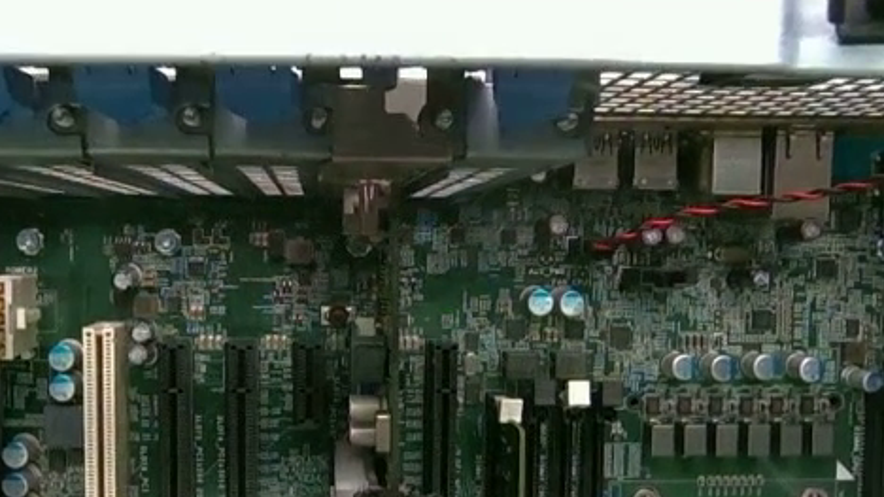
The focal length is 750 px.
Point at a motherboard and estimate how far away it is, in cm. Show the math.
Location: (635, 414)
Endpoints: (2, 409), (861, 427)
Apparent size = √((861 − 2)² + (427 − 409)²) = 859 px
Physical size ≈ 27.4 cm
Distance = focal length × physical size / apparent size = 750 × 27.4 / 859 = 23.9 cm
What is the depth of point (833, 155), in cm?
22.6
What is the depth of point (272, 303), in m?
0.230
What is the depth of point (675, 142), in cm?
21.5
